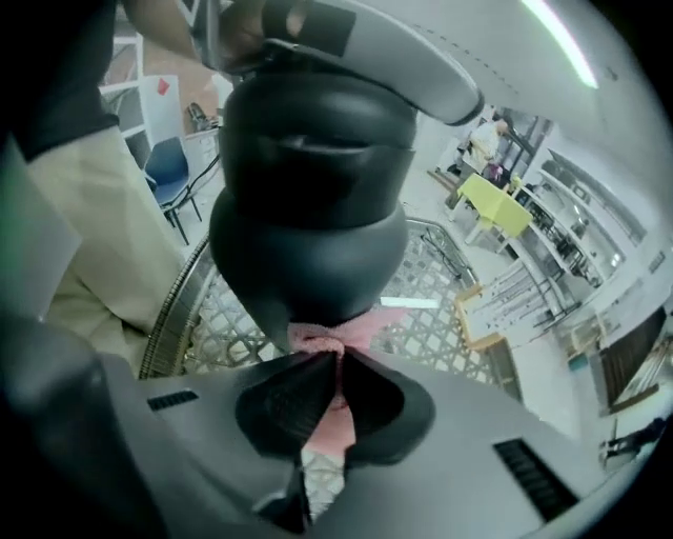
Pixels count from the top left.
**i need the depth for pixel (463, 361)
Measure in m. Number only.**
0.203

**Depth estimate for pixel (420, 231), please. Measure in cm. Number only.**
40.0

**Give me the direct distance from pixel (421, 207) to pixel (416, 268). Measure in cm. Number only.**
220.1

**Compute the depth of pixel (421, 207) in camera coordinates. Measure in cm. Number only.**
205.9

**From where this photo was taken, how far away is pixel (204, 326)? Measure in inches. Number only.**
7.1

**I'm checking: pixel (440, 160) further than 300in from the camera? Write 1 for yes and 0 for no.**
0

